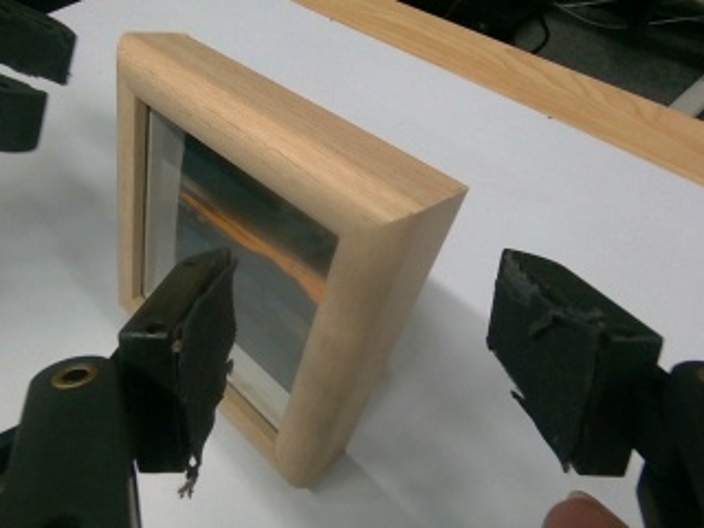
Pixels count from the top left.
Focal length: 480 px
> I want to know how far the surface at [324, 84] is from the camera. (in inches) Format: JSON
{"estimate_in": 13.5}
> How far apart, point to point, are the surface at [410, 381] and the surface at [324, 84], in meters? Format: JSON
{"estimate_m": 0.230}
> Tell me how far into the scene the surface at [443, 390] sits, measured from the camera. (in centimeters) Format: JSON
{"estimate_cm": 20.7}
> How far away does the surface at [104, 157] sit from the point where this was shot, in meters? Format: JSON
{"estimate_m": 0.293}
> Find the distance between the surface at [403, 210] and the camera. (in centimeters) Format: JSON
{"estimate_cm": 11.1}
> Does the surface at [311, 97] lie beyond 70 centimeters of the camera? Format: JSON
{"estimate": false}
